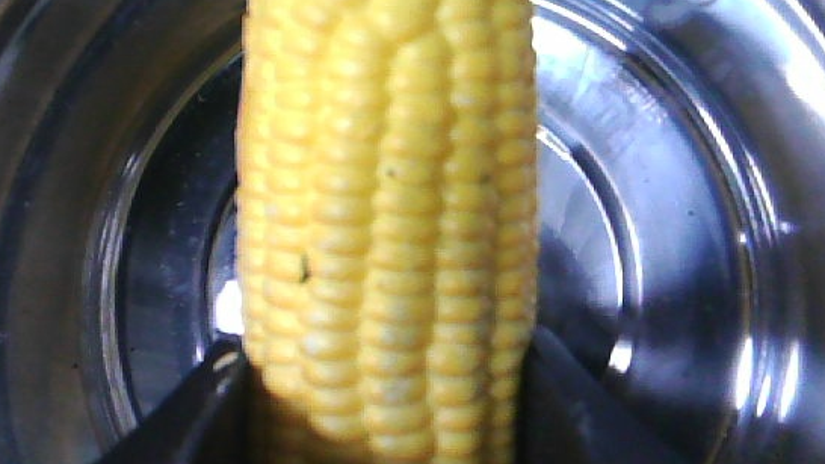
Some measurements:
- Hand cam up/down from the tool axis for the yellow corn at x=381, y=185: up
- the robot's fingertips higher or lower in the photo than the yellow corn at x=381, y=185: lower
